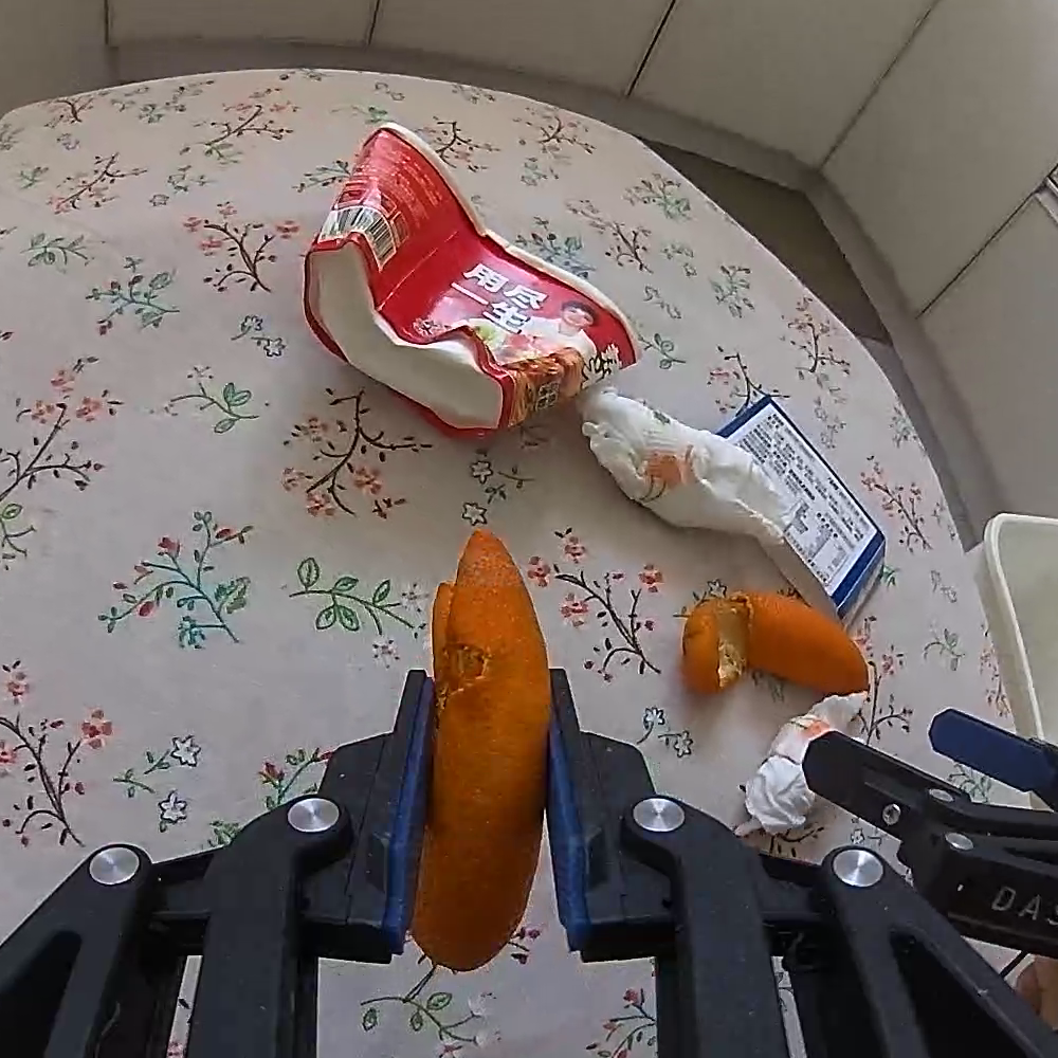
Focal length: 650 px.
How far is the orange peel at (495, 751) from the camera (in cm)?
10.4
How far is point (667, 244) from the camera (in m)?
0.345
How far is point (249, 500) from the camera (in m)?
0.213
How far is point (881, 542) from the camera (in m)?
0.267
